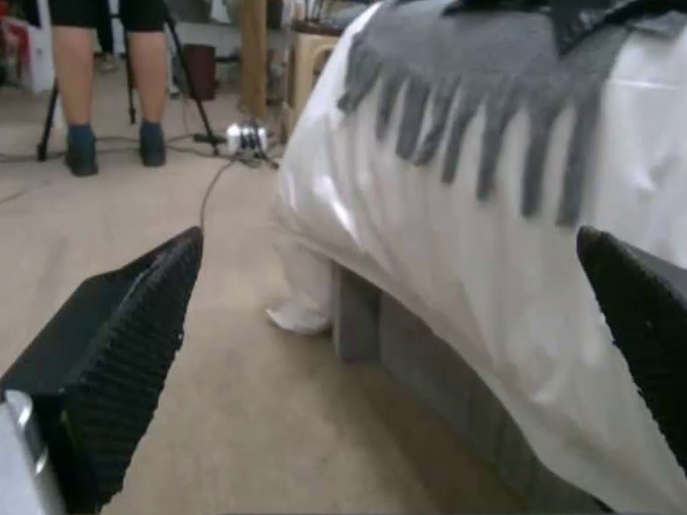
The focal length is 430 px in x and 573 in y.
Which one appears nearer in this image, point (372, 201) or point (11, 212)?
point (372, 201)

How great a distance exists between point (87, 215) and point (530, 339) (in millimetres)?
1391

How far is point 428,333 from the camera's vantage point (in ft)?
2.524

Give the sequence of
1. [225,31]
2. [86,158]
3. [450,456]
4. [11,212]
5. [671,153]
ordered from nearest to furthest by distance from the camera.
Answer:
[671,153]
[450,456]
[11,212]
[86,158]
[225,31]

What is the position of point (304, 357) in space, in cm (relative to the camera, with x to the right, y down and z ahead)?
(-7.9, 15.6, 90.9)

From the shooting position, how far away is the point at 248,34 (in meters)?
2.617

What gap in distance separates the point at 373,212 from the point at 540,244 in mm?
284

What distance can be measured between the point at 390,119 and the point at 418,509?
43.0cm

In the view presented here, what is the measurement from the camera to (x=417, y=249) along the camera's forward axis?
55.0 centimetres

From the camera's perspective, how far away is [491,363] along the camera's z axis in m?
0.462

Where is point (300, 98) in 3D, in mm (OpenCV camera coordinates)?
(-206, -584, 2074)

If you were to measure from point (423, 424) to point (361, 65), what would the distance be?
1.571 feet

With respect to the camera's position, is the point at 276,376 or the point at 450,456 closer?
the point at 450,456

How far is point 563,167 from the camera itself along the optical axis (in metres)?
0.361

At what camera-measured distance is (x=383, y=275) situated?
0.660 metres

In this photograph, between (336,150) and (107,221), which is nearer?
(336,150)

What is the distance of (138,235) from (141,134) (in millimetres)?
637

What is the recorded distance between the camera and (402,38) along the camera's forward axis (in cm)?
58.5

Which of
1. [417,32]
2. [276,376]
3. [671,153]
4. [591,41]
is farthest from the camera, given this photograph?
[276,376]

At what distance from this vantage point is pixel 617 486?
0.341 metres

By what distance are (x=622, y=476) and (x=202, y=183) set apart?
1.593 metres

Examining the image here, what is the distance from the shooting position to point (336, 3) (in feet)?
7.153

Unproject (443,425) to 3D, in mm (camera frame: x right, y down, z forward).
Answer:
(181, 226, 776)
